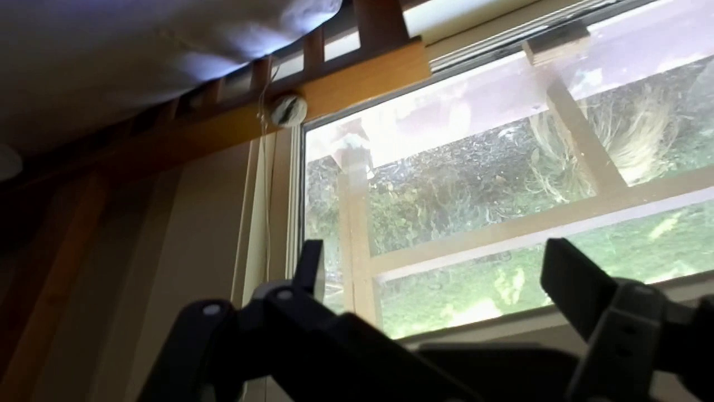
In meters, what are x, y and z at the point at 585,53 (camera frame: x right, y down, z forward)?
(0.400, -0.266, 0.726)

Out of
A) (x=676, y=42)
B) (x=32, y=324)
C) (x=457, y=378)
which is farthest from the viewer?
(x=676, y=42)

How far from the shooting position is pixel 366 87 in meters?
0.572

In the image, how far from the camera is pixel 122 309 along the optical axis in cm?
63.3

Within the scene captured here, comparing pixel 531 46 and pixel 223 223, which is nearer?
pixel 223 223

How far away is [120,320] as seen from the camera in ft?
2.046

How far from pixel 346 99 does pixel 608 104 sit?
0.418 meters

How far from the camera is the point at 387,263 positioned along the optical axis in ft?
1.954

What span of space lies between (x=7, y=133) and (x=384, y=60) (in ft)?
2.289

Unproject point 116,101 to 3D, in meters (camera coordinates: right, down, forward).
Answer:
(-0.439, -0.183, 0.737)

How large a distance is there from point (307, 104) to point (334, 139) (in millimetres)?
229

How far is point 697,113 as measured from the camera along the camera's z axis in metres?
0.587

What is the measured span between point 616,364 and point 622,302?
38mm

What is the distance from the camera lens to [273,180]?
72.4 cm

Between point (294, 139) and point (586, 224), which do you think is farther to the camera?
point (294, 139)

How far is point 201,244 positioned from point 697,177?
2.270ft

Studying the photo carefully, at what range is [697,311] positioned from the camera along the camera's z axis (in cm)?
11.3

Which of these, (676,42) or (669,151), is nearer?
(669,151)

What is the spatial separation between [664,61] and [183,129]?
30.17 inches

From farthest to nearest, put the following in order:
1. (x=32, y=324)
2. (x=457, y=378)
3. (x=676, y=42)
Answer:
1. (x=676, y=42)
2. (x=32, y=324)
3. (x=457, y=378)

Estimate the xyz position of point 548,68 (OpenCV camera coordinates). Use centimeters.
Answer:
(34.0, -24.4, 73.8)

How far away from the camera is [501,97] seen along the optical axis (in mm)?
733

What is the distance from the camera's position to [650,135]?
593 millimetres
